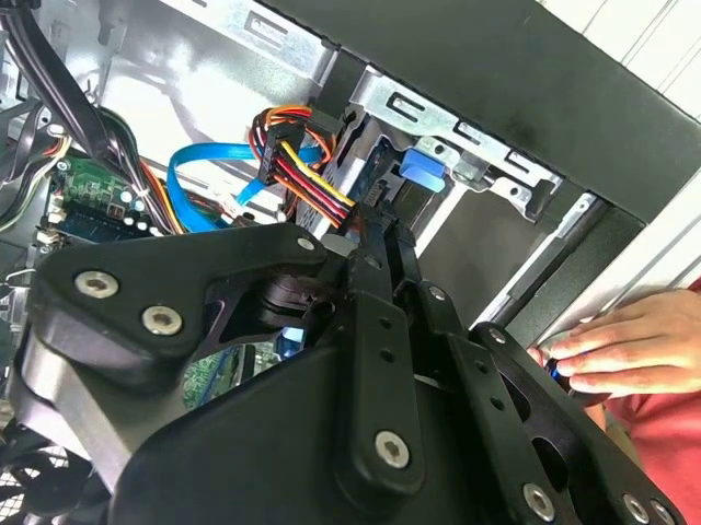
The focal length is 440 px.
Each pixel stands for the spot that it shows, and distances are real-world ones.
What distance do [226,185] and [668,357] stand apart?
0.395m

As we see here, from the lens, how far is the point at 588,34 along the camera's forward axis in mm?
294

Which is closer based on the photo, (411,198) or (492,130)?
(492,130)

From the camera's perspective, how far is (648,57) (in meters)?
0.302

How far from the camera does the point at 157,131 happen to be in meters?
0.298

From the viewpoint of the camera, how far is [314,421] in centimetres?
7.3

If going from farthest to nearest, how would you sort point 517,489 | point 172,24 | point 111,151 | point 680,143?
1. point 172,24
2. point 111,151
3. point 680,143
4. point 517,489

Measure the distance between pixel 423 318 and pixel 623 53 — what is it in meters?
0.299

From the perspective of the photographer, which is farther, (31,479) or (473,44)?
(31,479)

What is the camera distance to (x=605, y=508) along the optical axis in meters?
0.080

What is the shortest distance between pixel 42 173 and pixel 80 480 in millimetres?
241

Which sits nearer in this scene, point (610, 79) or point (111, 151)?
point (610, 79)

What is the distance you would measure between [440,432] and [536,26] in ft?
0.373

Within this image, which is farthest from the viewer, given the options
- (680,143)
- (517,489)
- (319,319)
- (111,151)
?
(111,151)

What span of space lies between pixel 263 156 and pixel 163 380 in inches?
4.37

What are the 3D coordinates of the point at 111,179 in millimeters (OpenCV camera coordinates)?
(-164, -55, 298)

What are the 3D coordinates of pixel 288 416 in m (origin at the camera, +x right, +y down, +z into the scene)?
(-0.010, 0.026, 0.072)

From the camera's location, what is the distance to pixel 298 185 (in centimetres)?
16.5

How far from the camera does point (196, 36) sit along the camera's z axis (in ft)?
0.883

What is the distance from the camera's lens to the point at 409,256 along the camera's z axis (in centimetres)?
14.7

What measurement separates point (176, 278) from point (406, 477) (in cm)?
5.3

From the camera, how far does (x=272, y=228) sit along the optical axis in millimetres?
113

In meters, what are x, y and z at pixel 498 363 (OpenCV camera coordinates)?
(0.040, 0.028, 0.115)
